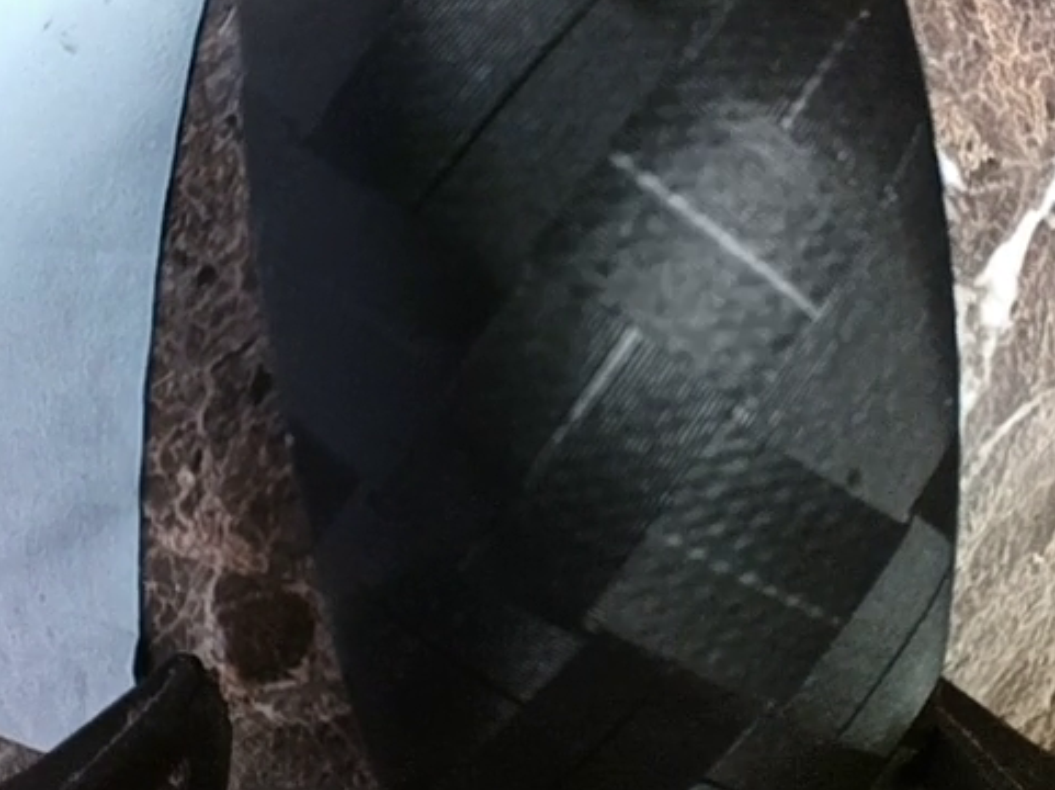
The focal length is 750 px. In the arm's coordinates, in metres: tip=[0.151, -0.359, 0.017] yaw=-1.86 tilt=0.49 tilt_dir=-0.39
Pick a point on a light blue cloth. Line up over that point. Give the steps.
Light blue cloth: pixel (14, 66)
Going straight down, the gripper lands at: (534, 684)
Error right in the image ≈ -0.082 m
Error up in the image ≈ 0.094 m
Image right, in the arm's axes = (cos(yaw), sin(yaw)) = (cos(-1.86), sin(-1.86)) = (-0.285, -0.958)
Image up, in the arm's axes = (-sin(yaw), cos(yaw)) = (0.958, -0.285)
Move = error right × image right + error up × image up = -0.082 × (-0.285, -0.958) + 0.094 × (0.958, -0.285) = (0.113, 0.052) m
Target = tip + move = (0.151, -0.359) + (0.113, 0.052) = (0.264, -0.307) m
Length of the move = √(0.113² + 0.052²) = 0.124 m
Lined up before moving (within 0.02 m)? 0.124 ≥ 0.02, so no
